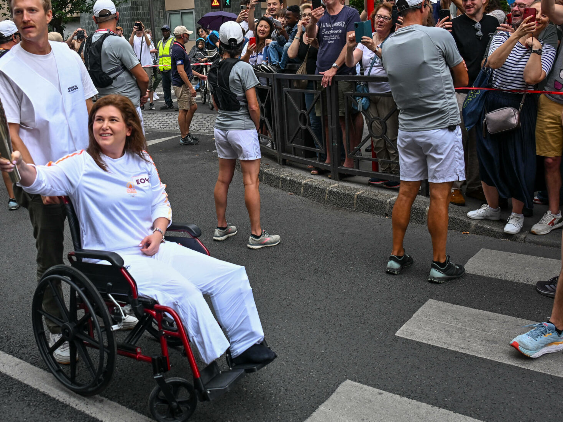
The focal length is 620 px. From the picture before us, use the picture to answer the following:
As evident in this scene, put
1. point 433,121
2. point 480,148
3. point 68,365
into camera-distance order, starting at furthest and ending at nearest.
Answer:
point 480,148 > point 433,121 > point 68,365

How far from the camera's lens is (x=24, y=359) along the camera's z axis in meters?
3.63

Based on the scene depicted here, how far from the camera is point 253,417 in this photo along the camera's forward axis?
120 inches

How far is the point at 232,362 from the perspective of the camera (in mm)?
3138

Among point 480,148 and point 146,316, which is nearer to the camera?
point 146,316

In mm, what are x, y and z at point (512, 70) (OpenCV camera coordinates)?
(2037, -1252, 5551)

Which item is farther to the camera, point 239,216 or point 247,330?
point 239,216

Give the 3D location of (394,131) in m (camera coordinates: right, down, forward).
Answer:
(1.20, -0.85, 6.62)

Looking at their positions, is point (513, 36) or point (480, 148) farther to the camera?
point (480, 148)

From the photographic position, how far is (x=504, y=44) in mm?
5048

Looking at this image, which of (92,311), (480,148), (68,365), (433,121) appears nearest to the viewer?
(92,311)

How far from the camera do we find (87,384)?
125 inches

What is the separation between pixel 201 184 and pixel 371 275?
3687mm

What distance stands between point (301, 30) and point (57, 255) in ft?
16.0

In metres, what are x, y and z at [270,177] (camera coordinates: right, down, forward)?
(-0.14, -0.42, 7.69)

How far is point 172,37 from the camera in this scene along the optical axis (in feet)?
55.5

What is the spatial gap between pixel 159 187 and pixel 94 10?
317 centimetres

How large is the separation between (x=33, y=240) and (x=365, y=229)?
3184mm

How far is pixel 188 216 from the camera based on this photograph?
21.6ft

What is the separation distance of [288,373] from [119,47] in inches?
152

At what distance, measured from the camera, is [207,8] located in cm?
2534

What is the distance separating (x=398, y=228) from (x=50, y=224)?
2530 millimetres

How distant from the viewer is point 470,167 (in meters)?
6.22
